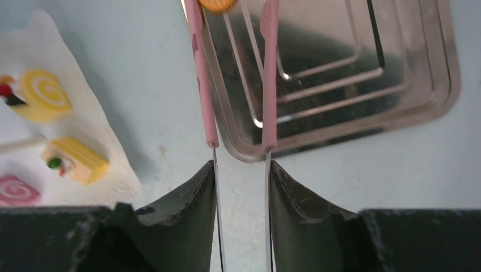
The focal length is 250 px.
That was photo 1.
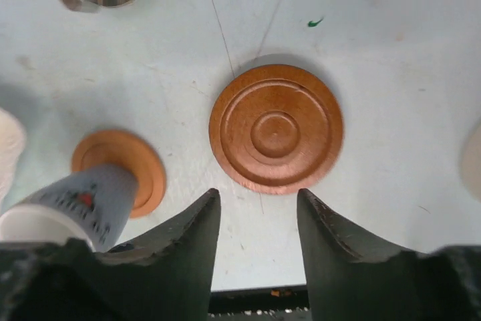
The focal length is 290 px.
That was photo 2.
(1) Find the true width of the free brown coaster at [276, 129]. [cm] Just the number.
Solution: 10.9
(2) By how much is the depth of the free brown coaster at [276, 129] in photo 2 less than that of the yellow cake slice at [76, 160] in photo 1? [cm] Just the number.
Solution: 5.3
